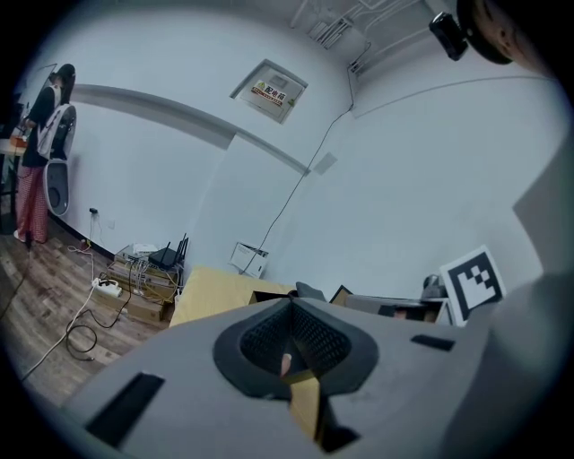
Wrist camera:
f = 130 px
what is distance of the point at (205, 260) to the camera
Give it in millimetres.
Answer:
986 millimetres.
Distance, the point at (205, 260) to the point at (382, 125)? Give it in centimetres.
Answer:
165.6 centimetres.
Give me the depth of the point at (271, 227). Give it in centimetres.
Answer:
111.1 centimetres.
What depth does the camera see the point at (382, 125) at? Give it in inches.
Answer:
26.5 inches.
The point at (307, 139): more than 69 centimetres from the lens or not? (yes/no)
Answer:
Yes.
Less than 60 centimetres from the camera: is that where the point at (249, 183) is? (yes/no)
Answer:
No.
